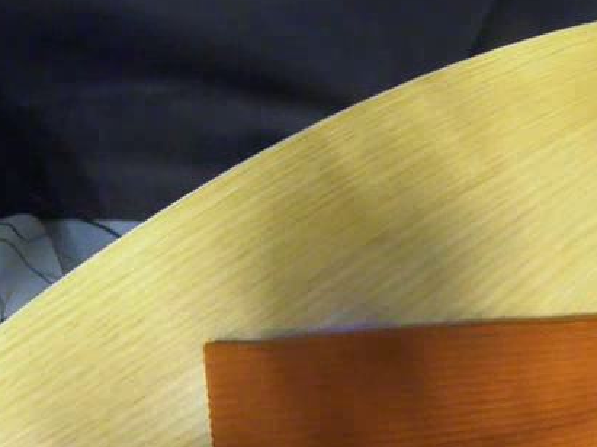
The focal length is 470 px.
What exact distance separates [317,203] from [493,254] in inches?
2.43

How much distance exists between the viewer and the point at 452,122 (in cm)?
16.2

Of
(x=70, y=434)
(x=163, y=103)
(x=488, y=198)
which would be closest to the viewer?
(x=70, y=434)

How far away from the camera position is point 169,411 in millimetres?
122

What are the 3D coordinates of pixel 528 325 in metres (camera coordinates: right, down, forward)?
(0.077, 0.035, 0.138)

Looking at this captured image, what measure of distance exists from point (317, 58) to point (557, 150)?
0.55 metres

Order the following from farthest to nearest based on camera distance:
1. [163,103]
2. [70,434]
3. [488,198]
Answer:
[163,103]
[488,198]
[70,434]

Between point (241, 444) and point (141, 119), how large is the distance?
739 mm

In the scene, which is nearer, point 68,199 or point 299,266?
point 299,266

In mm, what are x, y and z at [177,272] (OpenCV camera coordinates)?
(-36, 16, 136)

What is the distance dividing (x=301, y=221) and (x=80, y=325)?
7.8 cm

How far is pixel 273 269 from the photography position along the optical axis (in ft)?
0.46

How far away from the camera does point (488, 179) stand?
15.6cm

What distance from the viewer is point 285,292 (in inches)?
5.38

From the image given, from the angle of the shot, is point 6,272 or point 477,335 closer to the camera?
point 477,335

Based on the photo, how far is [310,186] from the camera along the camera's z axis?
14.8 centimetres

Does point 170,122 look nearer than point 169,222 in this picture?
No

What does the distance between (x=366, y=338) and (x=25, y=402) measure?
0.11 meters

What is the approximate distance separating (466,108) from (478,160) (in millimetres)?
25

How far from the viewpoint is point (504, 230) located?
0.15 m

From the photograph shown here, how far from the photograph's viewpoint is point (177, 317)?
0.432ft

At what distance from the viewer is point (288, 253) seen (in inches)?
5.54

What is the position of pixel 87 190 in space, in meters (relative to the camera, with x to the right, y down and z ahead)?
(-0.407, -0.092, 0.849)
